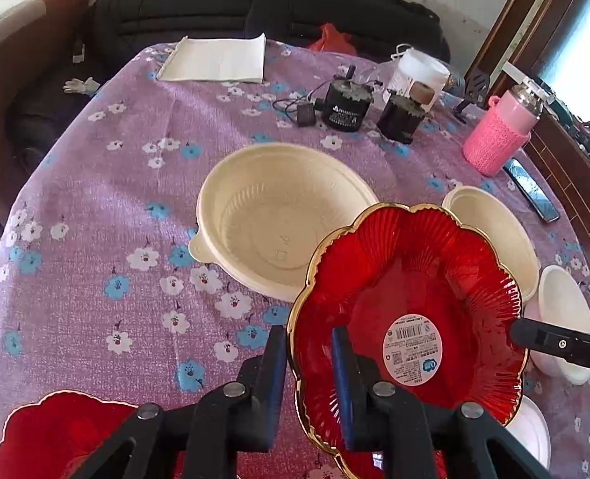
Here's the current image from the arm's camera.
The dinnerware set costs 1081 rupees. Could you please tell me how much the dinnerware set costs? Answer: 1081 rupees
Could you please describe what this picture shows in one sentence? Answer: Black gripper fingers are at a red, gold-rimmed scalloped dish above a table with a flowered cloth, with pale bowls, a bottle, a phone and other small items around it.
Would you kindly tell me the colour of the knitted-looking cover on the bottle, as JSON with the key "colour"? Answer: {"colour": "pink"}
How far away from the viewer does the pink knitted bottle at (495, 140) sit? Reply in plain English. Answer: Around 34.8 centimeters.
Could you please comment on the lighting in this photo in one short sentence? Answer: The scene is well lit, with bright light at the upper right.
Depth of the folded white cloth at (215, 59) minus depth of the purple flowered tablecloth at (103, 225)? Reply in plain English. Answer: Around 20.2 centimeters deeper.
